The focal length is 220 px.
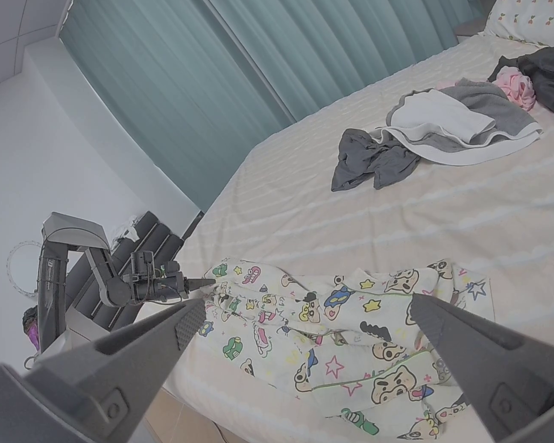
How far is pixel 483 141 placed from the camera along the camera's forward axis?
0.293m

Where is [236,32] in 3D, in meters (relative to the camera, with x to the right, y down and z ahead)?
(-0.318, -1.288, 1.199)

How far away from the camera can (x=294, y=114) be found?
5.081 ft

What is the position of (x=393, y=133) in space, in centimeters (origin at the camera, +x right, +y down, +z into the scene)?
(25.1, -18.6, 41.3)

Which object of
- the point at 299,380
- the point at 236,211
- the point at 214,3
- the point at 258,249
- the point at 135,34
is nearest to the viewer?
the point at 299,380

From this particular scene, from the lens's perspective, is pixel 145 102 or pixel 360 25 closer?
pixel 360 25

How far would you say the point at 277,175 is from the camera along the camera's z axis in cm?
91.2

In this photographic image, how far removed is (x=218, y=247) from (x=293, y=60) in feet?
4.318

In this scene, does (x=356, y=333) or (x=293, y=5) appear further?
(x=293, y=5)

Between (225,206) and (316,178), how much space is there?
1.722 ft

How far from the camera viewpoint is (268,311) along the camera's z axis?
1.362 ft

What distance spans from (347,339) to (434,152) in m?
0.385

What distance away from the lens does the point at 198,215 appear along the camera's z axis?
262.5 centimetres

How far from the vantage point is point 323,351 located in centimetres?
27.2

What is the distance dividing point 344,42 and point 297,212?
4.152 ft

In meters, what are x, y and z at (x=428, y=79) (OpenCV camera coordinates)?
(0.597, -0.554, 0.641)

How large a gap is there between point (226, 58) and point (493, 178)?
173.6 cm

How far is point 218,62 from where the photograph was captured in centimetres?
138.6

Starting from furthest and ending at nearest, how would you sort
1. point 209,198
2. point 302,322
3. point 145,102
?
point 209,198 → point 145,102 → point 302,322

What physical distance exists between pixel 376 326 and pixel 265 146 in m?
1.355

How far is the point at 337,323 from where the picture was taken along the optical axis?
0.925ft

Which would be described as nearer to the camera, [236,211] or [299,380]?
[299,380]

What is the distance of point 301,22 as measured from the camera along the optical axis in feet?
3.495
